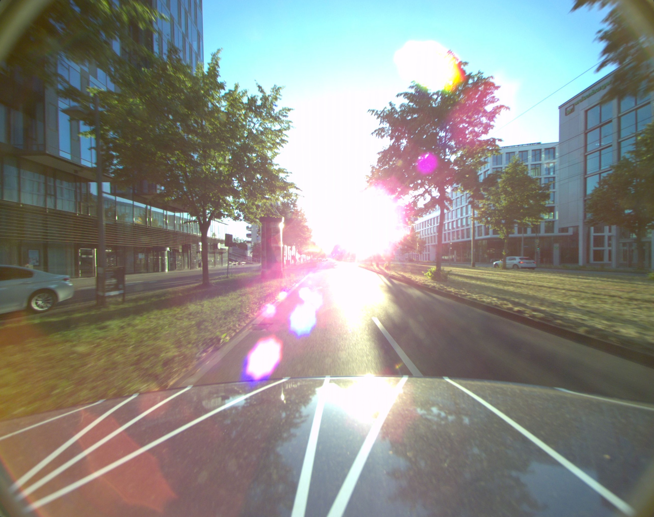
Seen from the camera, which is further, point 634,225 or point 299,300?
point 634,225

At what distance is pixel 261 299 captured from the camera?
8.53m

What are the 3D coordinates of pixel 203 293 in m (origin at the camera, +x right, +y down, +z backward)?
(-5.76, 1.50, -10.59)

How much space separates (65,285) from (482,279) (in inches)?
748

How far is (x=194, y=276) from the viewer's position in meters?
21.3

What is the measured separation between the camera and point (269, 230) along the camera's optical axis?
1577 centimetres

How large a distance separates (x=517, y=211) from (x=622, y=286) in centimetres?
1243

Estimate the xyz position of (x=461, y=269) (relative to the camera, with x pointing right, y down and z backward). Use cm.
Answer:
(1396, 88, -2402)

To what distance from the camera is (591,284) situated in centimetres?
1108

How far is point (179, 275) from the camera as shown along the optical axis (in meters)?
22.1

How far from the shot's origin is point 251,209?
11.3 meters

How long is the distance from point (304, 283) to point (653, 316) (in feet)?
42.2

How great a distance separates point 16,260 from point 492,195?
36.3 metres

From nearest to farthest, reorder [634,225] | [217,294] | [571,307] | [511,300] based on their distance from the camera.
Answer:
1. [571,307]
2. [511,300]
3. [217,294]
4. [634,225]

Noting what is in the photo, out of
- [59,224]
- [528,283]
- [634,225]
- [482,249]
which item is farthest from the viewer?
[482,249]

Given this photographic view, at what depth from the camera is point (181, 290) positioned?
449 inches

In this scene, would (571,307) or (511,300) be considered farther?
(511,300)

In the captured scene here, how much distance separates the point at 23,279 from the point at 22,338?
3.16m

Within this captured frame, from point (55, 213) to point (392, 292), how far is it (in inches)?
928

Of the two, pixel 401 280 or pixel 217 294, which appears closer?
pixel 217 294

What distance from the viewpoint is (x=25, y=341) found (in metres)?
4.46

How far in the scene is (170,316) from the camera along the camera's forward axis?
6553 mm

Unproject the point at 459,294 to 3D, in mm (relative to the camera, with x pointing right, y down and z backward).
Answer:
(4680, 1184, -8165)
